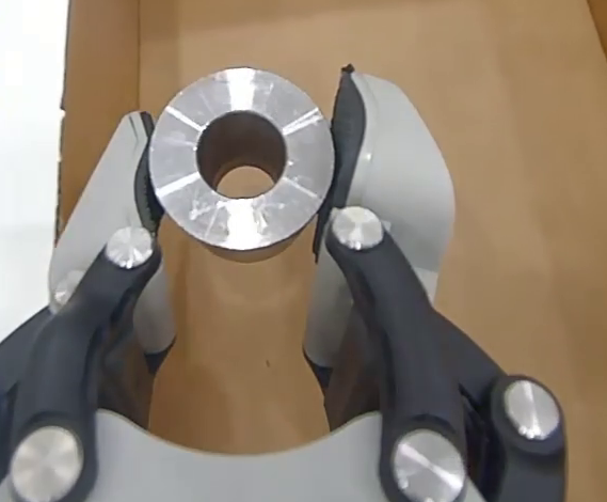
What's the distance to the point at (492, 61) from the camera position? Give it in meters.
Depth: 0.204 m.

I'd like to know the distance between the point at (313, 67) and the point at (287, 1). Give it in meters.
Just about 0.035 m.

From where this photo was taken, how far away is the point at (546, 210)? Give it in meters.
Approximately 0.200 m.

Let me know the depth of the point at (596, 453). Give it in meters.
Approximately 0.193 m.

Has the point at (287, 1) got more than 0.13 m of space between it and the camera?
Yep

Where along the depth axis is the point at (123, 96), counting from the camera? Give it in meters.
I'd estimate 0.194 m.

I want to know how far the point at (45, 161) is from the camera. Give it in meters.
It's about 0.220 m away.

How far does the camera sit from the point at (313, 67)? Give it in meters.
Around 0.209 m.

